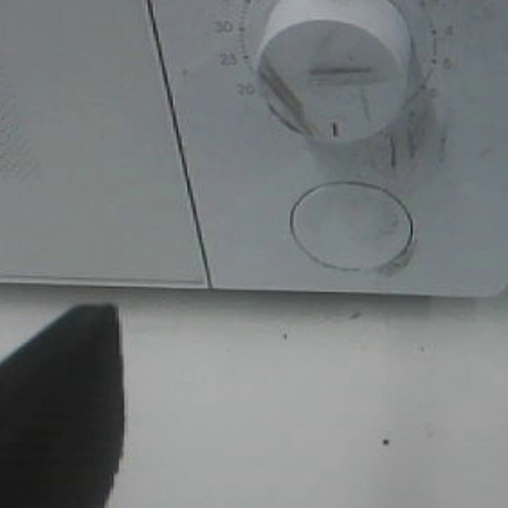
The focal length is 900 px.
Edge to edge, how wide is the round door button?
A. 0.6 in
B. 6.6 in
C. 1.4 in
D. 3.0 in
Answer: C.
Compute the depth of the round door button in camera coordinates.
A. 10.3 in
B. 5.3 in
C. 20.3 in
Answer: A.
